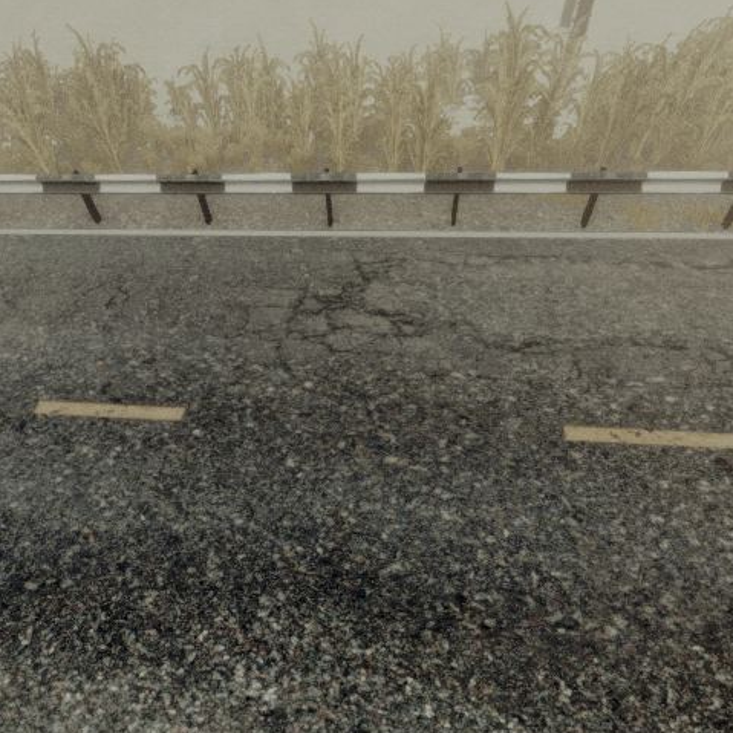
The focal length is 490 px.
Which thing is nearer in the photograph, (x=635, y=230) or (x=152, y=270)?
(x=152, y=270)

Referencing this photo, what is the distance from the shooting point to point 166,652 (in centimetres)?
378

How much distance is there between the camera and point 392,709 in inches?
139

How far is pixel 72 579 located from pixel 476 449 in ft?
13.2

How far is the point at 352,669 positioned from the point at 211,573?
1.48m

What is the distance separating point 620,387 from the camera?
5.48 metres

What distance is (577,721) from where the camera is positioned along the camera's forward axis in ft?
11.4

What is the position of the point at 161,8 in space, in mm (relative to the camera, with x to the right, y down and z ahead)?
(-7838, -13462, 19454)

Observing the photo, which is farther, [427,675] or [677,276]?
[677,276]

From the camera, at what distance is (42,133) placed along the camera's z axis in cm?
878

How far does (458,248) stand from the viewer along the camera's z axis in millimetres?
7382

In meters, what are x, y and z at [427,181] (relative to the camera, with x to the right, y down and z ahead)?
(0.85, -2.59, 7.28)

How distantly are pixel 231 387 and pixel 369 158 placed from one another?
6010 mm

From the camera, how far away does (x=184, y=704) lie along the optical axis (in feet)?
11.7

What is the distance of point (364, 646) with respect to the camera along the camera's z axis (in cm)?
381

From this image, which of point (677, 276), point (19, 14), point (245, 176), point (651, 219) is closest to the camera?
point (677, 276)

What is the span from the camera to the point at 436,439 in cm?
507

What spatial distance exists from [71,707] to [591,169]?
10323 mm

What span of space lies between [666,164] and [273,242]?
22.8 ft

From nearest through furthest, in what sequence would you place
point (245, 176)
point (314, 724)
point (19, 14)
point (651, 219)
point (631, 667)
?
1. point (314, 724)
2. point (631, 667)
3. point (245, 176)
4. point (651, 219)
5. point (19, 14)

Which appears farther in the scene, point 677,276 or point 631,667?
point 677,276

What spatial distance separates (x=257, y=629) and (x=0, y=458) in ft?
11.3

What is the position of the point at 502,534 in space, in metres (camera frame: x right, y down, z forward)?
(1.23, 1.54, 4.39)
